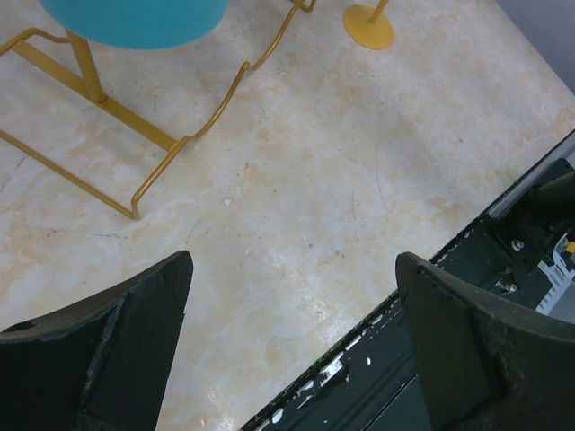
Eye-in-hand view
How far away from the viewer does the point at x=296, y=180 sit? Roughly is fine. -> Approximately 360 millimeters.
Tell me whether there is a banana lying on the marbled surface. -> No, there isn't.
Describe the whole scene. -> A cream, marble-patterned surface fills most of the view, with a gold wire rack and a teal rounded object at the upper left. A round gold base with a thin stem stands near the top, and a dark, glossy strip with some small pale bits runs along the lower right. Two dark gripper fingers reach in from the bottom.
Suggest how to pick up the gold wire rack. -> Grip one of its bars gently and keep it level.
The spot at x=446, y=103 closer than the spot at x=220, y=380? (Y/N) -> N
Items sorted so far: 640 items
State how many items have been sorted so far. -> So far, 640 items have been sorted.
